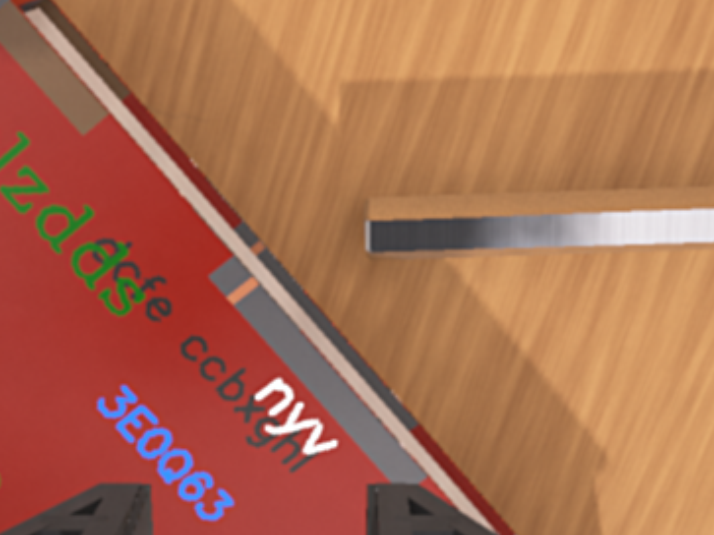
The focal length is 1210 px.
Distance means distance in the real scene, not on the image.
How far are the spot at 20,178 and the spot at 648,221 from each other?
8.5 cm
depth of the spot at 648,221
17.0 cm
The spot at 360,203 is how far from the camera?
17.6 cm
